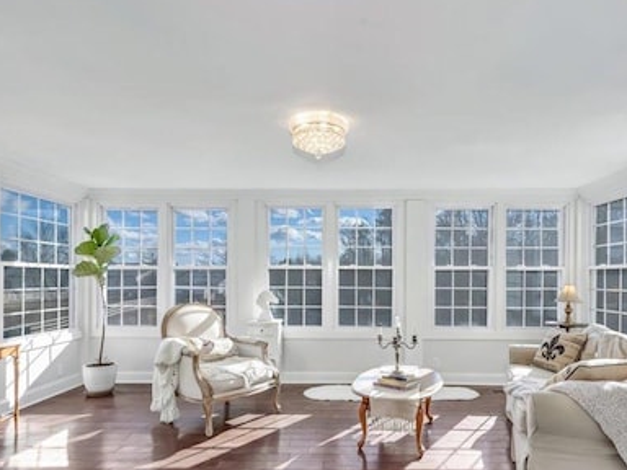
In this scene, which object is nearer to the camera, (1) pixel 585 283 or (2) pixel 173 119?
(2) pixel 173 119

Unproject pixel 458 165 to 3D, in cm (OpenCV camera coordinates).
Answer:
(144, -67, 460)

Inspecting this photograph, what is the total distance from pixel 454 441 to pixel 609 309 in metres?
2.75

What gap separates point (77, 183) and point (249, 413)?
3475 millimetres

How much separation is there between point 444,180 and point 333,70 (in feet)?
9.94

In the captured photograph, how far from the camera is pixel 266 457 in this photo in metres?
3.33

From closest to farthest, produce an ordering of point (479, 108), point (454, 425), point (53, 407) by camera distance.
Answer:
1. point (479, 108)
2. point (454, 425)
3. point (53, 407)

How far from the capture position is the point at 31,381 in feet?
16.2

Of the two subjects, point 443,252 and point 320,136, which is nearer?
point 320,136

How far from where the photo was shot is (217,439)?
3.72m

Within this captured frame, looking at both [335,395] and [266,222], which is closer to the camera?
[335,395]

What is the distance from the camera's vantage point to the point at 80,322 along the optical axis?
19.4 ft

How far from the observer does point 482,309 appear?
5782 millimetres

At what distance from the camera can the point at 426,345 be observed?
5.72 meters

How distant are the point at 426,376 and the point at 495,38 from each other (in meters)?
2.57

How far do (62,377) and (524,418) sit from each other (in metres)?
5.11

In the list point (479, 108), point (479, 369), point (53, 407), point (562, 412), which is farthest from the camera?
point (479, 369)

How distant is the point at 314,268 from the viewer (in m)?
6.01

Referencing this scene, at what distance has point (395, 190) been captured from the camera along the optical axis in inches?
231

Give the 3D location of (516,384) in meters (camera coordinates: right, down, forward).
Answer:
(1.58, 1.17, 3.44)

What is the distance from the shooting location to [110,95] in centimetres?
300

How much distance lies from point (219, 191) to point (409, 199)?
2428 mm

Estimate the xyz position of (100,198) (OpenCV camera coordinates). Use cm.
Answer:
(-272, -45, 609)
